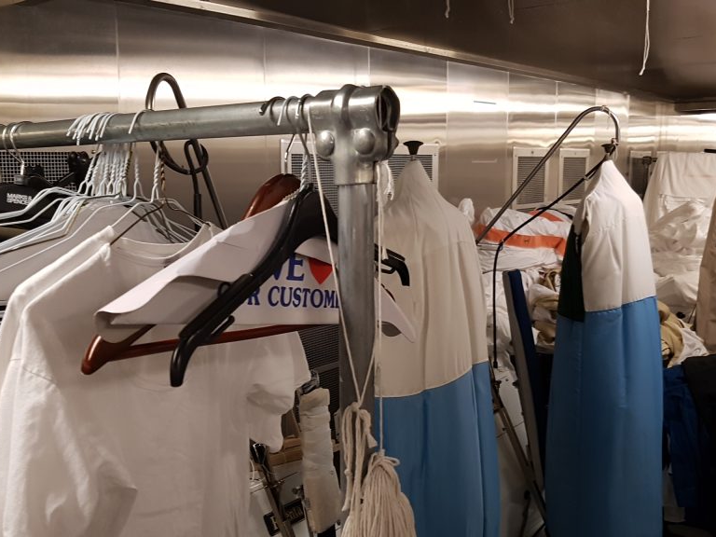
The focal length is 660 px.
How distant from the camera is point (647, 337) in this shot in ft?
7.73

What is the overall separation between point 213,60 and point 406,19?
32.0 inches

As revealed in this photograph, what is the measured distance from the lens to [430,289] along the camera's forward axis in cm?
181

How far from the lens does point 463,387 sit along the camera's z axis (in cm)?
184

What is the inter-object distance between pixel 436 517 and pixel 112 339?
1358 mm

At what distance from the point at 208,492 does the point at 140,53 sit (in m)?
1.42

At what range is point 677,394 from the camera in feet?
9.05

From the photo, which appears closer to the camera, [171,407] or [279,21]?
[171,407]

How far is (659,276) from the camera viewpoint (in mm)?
4522

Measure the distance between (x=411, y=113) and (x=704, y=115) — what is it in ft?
16.6

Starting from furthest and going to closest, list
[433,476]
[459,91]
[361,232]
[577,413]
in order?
[459,91] → [577,413] → [433,476] → [361,232]

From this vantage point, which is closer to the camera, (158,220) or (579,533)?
(158,220)

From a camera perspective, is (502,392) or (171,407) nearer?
(171,407)

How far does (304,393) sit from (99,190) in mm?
952

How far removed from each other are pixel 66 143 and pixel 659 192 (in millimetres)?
5773

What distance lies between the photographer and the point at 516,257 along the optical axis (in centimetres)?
337

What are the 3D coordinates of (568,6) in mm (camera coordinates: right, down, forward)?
(790, -983, 2493)

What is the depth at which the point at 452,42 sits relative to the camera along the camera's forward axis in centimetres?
310

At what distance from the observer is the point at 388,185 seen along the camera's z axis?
0.84 meters

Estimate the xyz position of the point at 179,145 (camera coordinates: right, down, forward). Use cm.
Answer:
(-57, -39, 209)

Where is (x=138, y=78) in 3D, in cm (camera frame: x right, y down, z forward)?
(-67, -58, 200)

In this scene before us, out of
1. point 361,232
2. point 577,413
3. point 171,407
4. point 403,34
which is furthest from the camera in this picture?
point 403,34

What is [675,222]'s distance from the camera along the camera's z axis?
4808mm
